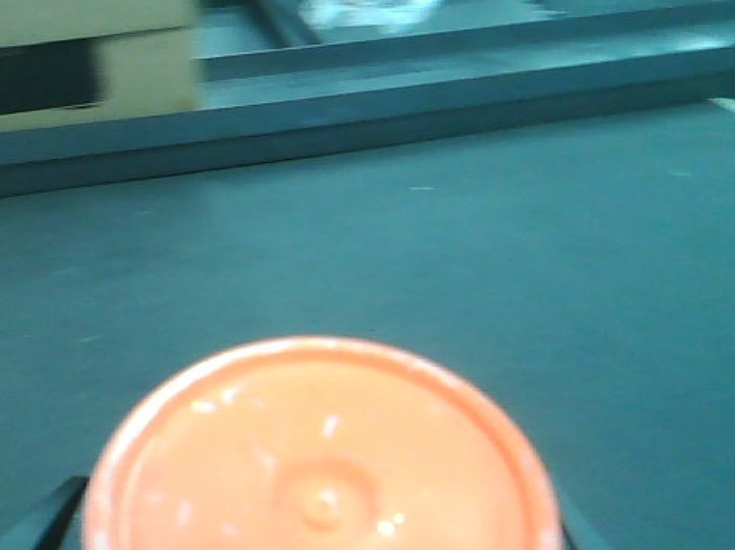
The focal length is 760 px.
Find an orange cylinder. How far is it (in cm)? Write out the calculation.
Pixel: (321, 524)
Edge pixels: (83, 523), (558, 523)
Size in pixels = 558 - 83 = 475 px
True size: about 5.5 cm
Distance = focal length * true size / size in pixels = 760 * 5.5 / 475 = 8.8 cm
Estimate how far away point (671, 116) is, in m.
0.97
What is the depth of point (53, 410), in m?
0.59
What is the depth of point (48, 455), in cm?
55.4
